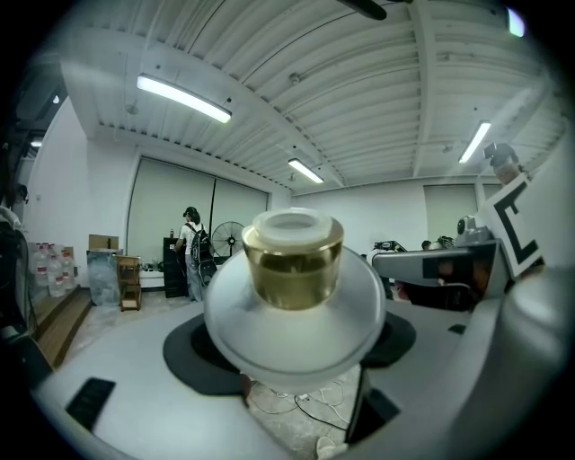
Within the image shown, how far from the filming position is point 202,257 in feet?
5.690

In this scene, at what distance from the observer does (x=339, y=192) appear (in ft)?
12.563

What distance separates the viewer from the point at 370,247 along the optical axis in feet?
10.362

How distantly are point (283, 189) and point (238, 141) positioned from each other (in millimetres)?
2454

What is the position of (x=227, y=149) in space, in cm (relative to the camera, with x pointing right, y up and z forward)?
(-124.9, 161.3, 237.8)

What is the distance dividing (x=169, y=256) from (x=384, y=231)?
454.2 cm

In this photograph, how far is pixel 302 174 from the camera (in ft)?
11.552

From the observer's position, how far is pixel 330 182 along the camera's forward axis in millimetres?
3861

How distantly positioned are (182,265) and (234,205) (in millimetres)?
1921

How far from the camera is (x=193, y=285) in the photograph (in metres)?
1.617

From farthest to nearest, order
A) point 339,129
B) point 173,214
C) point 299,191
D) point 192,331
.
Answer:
1. point 299,191
2. point 173,214
3. point 339,129
4. point 192,331

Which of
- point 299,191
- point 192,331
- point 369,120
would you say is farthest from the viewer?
point 299,191

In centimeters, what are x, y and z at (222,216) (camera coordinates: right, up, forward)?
(-162.9, 28.9, 308.6)

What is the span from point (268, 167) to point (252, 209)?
1.284 m

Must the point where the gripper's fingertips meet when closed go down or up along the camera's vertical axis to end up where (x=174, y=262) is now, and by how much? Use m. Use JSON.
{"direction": "down", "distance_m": 0.517}

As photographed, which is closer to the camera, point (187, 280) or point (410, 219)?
point (187, 280)

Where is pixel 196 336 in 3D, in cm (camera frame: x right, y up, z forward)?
(-5.9, -6.8, 6.2)

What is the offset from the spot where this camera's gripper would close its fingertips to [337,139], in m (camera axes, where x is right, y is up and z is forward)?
(0.826, 1.606, 1.919)

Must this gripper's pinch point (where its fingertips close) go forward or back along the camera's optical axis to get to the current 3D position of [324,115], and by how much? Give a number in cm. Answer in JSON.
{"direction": "forward", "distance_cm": 142.9}

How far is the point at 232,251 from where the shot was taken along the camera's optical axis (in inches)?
101.90

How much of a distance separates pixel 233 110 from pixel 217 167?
1555 mm

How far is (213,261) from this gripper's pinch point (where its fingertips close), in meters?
2.132

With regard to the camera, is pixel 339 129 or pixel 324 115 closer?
pixel 324 115

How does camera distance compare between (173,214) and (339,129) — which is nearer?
(339,129)

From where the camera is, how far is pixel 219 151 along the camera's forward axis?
7.925ft

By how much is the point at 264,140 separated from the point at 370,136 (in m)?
1.837

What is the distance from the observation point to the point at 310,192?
168.80 inches
